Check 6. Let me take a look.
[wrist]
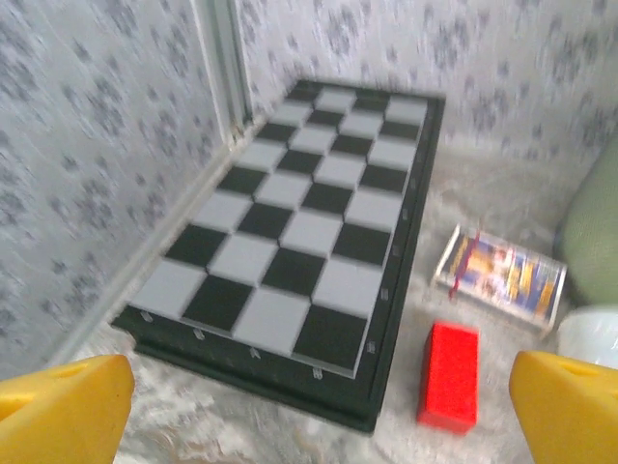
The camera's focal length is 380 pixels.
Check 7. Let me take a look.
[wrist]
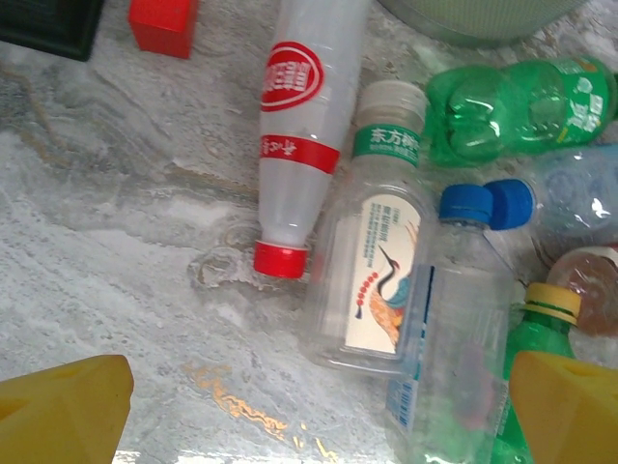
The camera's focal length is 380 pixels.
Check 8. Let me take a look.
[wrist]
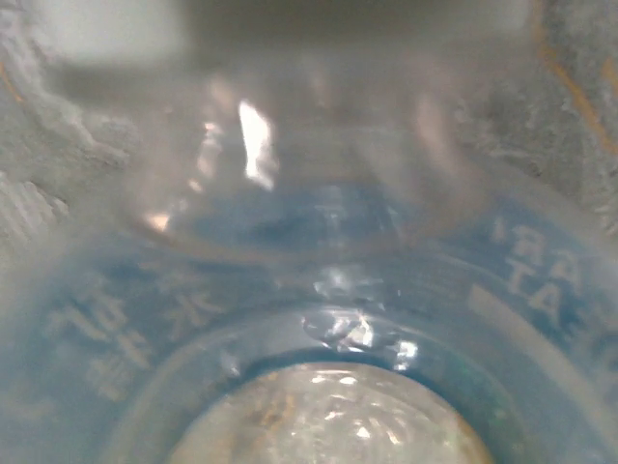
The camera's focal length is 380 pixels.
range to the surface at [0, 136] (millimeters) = 64
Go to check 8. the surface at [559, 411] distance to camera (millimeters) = 70
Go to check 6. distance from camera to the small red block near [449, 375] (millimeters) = 231
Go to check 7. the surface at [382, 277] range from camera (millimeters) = 186
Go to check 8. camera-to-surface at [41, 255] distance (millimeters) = 73
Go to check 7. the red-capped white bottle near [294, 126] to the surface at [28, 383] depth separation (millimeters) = 123
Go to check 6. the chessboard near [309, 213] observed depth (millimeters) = 311
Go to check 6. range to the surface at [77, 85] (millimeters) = 294
